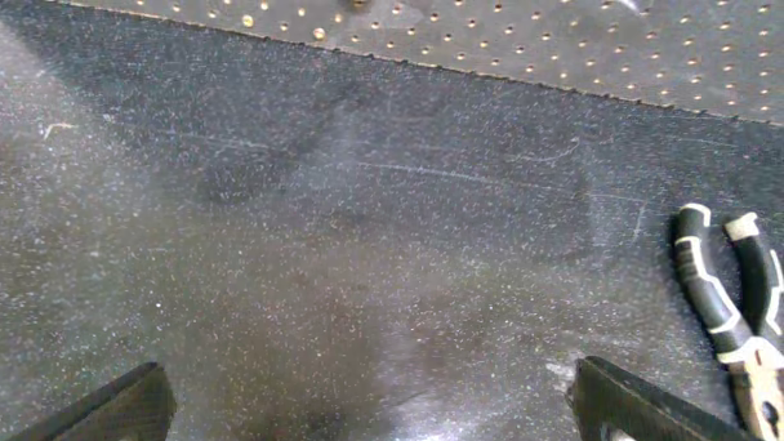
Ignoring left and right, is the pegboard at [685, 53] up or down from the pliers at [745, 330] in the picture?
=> Up.
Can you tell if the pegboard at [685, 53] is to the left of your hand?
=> Nope.
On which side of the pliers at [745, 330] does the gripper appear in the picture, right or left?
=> Left.
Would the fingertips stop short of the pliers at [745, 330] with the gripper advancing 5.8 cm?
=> Yep.
